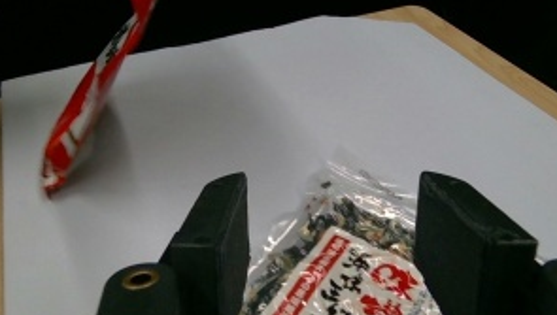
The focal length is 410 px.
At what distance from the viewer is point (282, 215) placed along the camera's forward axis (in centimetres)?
31.7

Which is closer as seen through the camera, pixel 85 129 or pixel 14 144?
pixel 85 129

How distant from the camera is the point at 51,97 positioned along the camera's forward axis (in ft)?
1.427

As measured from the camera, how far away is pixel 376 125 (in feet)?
1.323

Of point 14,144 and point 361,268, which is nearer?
point 361,268

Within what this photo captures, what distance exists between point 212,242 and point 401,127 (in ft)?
1.178

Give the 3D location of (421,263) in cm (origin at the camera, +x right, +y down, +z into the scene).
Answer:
(3.3, 2.5, 9.3)

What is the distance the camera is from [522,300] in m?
0.067

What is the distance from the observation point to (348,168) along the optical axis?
0.359m

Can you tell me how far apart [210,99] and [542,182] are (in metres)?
0.325

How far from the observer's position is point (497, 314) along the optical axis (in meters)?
0.069

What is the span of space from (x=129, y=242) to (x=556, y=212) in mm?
339

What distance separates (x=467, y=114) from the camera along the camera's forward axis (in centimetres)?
41.6

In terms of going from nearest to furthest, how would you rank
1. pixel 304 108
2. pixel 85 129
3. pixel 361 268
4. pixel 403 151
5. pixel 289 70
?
pixel 361 268
pixel 85 129
pixel 403 151
pixel 304 108
pixel 289 70

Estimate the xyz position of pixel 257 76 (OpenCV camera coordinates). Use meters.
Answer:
(-0.022, -0.091, 0.466)

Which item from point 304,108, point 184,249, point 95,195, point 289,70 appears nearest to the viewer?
point 184,249

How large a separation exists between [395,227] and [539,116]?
0.783ft

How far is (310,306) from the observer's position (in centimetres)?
25.0

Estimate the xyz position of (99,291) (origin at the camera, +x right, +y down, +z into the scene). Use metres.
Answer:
(-0.120, 0.090, 0.277)

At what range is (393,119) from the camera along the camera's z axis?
41.0 centimetres

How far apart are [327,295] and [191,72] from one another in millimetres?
308

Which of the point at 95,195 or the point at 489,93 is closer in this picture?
the point at 95,195
